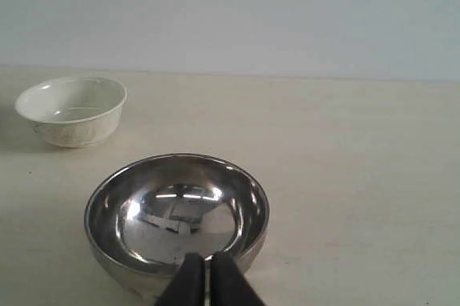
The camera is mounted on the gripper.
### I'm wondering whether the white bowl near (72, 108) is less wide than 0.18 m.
yes

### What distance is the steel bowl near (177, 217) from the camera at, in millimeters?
approx. 349 mm

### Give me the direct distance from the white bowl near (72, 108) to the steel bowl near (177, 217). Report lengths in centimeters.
approx. 26.2 cm

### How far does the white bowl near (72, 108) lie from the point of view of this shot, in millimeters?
approx. 520 mm

